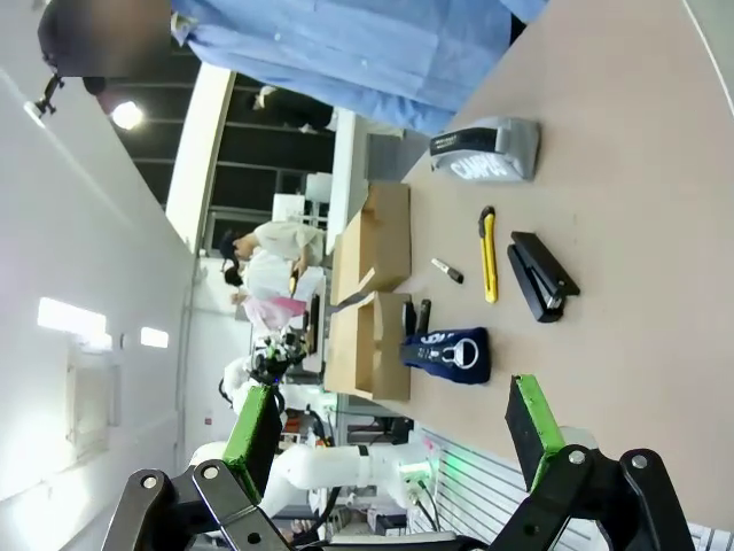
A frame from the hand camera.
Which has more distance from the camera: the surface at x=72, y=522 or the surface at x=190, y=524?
the surface at x=72, y=522
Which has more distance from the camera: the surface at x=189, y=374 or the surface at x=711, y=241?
the surface at x=189, y=374
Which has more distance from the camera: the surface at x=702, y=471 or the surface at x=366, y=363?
the surface at x=366, y=363
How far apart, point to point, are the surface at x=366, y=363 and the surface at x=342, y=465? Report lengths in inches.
around 10.9 inches
